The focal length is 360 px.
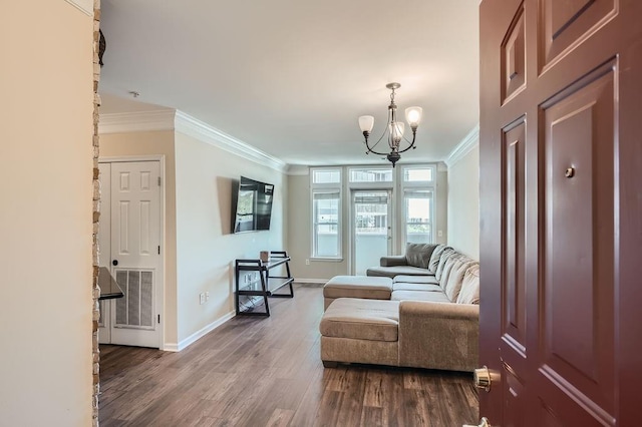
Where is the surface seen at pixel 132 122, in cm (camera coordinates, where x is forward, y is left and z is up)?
(370, 194, 93)

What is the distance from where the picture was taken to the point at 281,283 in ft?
22.3

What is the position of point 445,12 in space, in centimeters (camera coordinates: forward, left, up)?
(185, -64, 104)

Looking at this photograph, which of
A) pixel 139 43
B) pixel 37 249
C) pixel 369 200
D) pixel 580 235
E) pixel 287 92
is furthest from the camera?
pixel 369 200

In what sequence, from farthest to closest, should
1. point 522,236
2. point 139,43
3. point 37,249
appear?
1. point 139,43
2. point 37,249
3. point 522,236

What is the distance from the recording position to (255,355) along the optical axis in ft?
11.8

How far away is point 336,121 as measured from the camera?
395cm

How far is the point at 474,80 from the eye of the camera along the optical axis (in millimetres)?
2762

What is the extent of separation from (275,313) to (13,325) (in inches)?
161

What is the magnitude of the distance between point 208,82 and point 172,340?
2580mm

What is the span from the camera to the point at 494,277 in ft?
3.19

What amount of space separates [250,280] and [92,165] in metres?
4.14

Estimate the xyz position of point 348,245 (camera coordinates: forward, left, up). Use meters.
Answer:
(7.29, -0.56, -0.64)

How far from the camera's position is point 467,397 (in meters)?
2.71

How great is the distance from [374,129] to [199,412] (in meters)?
3.32

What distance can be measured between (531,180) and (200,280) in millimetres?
3927

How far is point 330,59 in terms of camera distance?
2375mm

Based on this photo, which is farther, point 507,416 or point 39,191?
point 39,191

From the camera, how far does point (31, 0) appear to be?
50.9 inches

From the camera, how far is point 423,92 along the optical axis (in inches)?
120

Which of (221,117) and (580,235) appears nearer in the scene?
(580,235)

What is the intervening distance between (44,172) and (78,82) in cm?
41

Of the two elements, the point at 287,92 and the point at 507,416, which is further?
the point at 287,92
